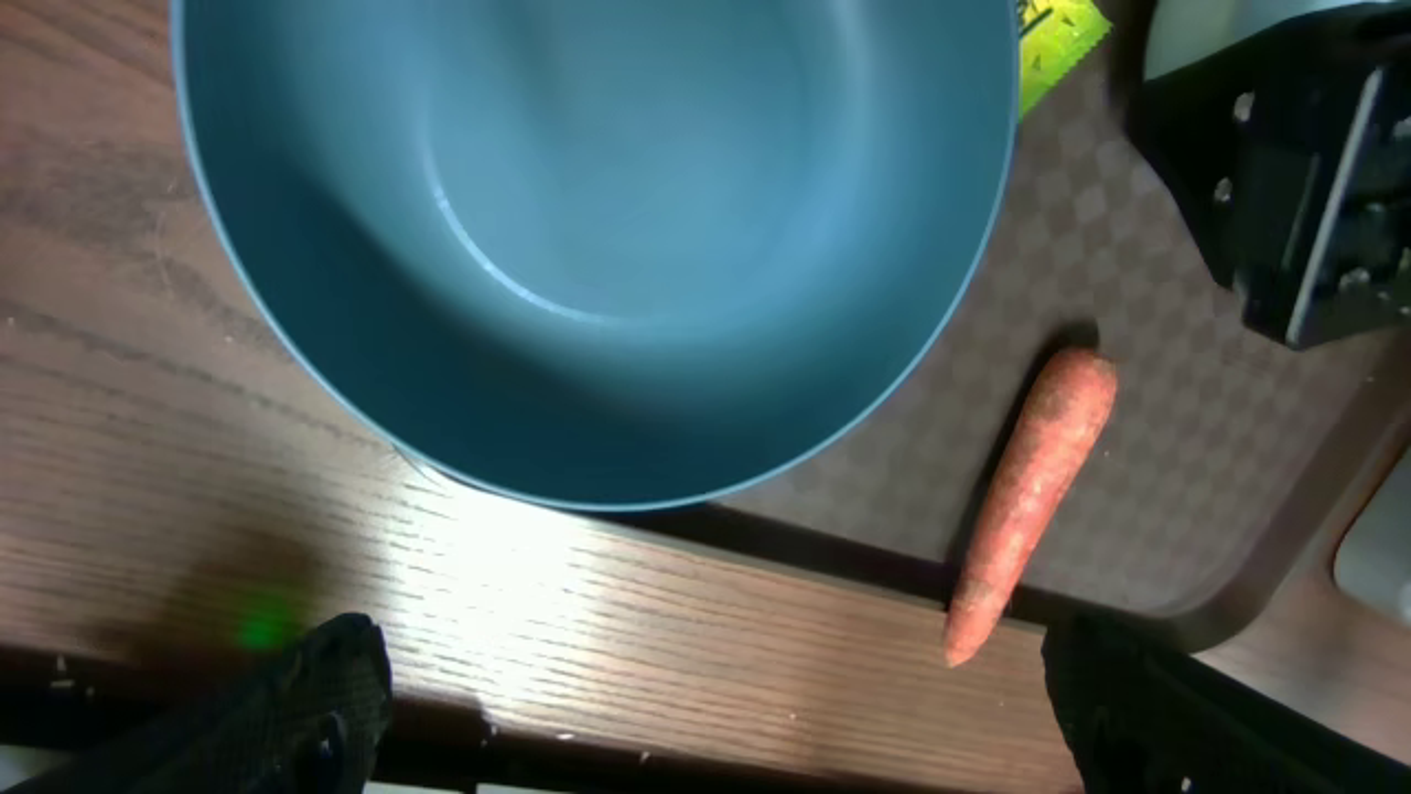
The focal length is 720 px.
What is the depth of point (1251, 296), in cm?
16.9
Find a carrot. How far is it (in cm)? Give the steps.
Location: (1065, 411)
Endpoints: (943, 655), (1094, 354)
Span in pixels = sqrt((1094 - 943)^2 + (655 - 354)^2) = 337 px
Real span: about 13.3 cm
Depth = focal length * real span / span in pixels = 720 * 13.3 / 337 = 28.4 cm
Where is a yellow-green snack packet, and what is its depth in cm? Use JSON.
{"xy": [1054, 31], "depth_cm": 22.6}
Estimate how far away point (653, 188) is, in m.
0.222
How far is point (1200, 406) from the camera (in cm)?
30.5
